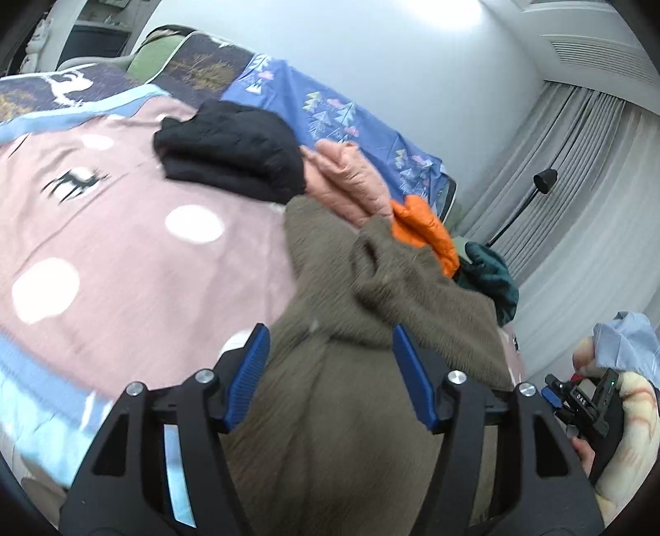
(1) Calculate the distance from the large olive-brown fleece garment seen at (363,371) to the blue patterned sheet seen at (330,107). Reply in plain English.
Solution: Estimated: 135.6 cm.
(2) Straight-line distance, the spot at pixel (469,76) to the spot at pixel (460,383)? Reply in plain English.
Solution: It comes to 206.2 cm.
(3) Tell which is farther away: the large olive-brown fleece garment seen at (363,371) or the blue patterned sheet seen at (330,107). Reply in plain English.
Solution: The blue patterned sheet, it's more distant.
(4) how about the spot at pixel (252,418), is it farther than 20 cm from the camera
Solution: No.
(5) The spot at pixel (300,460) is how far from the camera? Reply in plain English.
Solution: 12.8 cm.
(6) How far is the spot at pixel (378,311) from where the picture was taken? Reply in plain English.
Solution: It's roughly 25.7 cm from the lens.
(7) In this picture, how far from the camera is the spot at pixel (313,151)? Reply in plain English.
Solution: Roughly 58.3 cm.
